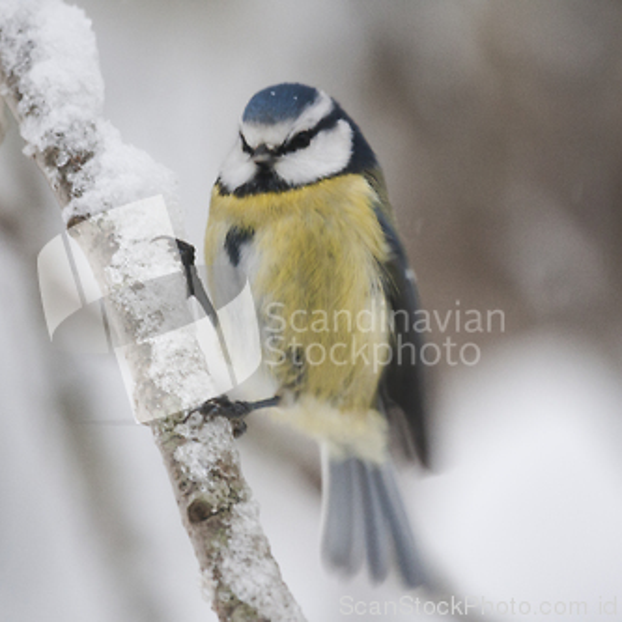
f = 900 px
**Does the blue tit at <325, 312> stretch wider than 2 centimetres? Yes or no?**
Yes

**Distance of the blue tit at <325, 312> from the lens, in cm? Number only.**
19

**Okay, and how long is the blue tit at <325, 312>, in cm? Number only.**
11

